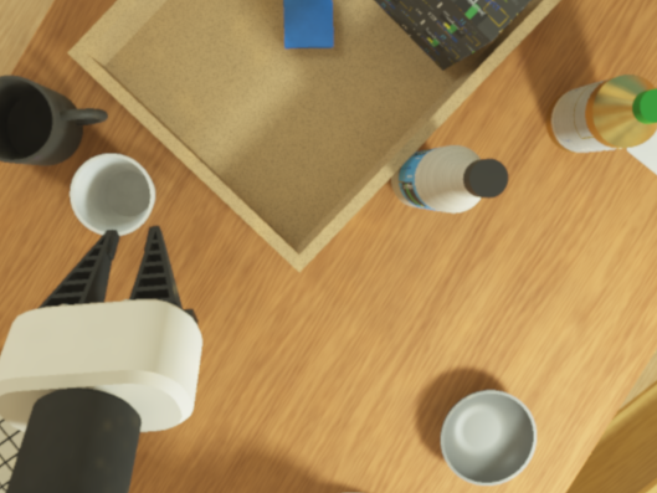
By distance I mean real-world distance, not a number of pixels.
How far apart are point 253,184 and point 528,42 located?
33.6 centimetres

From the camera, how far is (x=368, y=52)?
2.342 feet

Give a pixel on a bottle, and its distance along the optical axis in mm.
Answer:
(607, 114), 628 mm

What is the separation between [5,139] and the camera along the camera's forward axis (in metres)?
0.672

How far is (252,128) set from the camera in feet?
2.328

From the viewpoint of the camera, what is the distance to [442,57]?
69.0cm

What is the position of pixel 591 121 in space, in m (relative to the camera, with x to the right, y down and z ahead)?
(0.250, -0.119, 0.643)

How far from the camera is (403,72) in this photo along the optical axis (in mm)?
719

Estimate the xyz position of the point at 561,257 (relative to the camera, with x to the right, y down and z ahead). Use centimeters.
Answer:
(26.2, 1.2, 75.9)

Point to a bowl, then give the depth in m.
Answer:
[488,437], 0.767 m

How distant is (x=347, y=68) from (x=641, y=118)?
29.1 cm

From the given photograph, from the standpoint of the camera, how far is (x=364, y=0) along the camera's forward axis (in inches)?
27.88

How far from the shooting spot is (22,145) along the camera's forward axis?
0.687 meters

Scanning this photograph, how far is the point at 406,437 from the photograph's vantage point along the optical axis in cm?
76.2

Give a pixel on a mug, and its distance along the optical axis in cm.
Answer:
[26, 122], 68.5 cm
